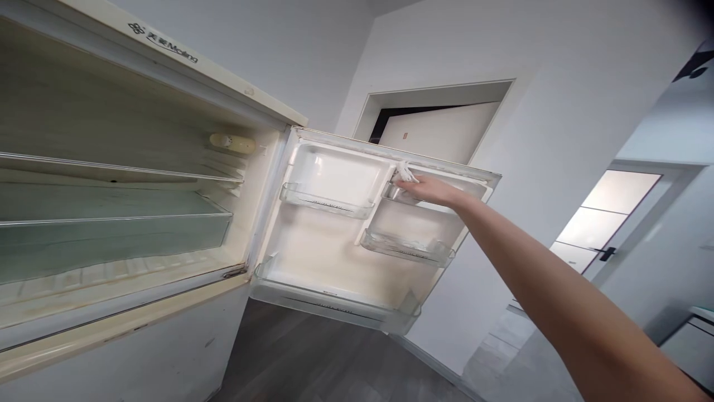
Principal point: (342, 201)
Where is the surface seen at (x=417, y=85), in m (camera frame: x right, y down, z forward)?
(0.477, -0.977, 1.098)

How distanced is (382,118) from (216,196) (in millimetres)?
1471

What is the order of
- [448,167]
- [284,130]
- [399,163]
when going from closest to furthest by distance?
[399,163] < [448,167] < [284,130]

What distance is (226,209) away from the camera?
0.591m

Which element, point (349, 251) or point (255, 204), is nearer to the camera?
point (349, 251)

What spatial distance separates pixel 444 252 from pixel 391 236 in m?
0.122

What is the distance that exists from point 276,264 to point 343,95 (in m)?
1.576

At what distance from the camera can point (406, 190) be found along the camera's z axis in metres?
0.321

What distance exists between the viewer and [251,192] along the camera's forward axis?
1.700 feet

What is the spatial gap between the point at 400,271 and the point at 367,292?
0.396 feet

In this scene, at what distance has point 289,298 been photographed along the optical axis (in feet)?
1.346

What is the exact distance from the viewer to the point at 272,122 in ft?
1.342

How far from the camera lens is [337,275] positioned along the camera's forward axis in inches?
18.55

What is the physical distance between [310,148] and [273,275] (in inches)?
18.81

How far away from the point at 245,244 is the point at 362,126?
1321 mm

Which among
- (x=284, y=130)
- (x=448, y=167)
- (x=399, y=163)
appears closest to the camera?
(x=399, y=163)

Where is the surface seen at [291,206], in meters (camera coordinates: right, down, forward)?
(-0.135, 0.017, 0.458)

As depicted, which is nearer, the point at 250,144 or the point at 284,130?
the point at 284,130

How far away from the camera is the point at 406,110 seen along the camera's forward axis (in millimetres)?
1451

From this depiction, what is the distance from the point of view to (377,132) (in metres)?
1.516

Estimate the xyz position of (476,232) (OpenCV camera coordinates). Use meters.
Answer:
(0.182, 0.056, 0.236)

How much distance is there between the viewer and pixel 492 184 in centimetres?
39.1
